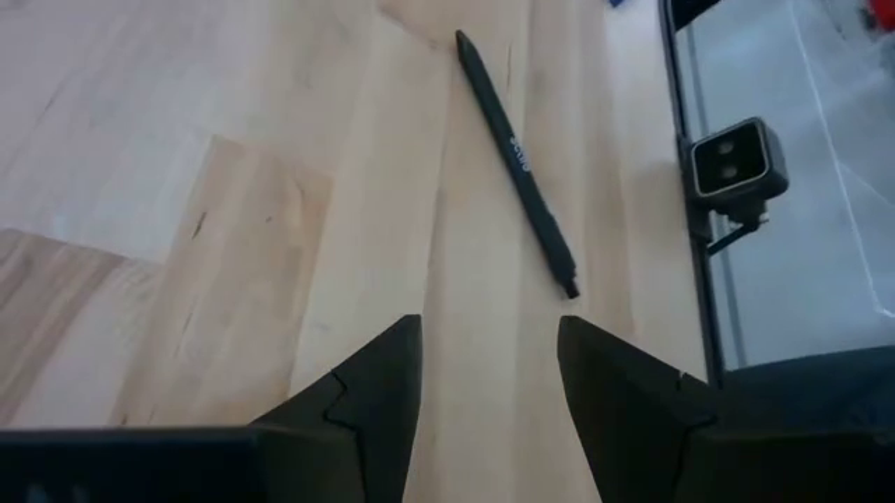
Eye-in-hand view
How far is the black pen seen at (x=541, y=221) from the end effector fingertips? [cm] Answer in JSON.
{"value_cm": 12.0}
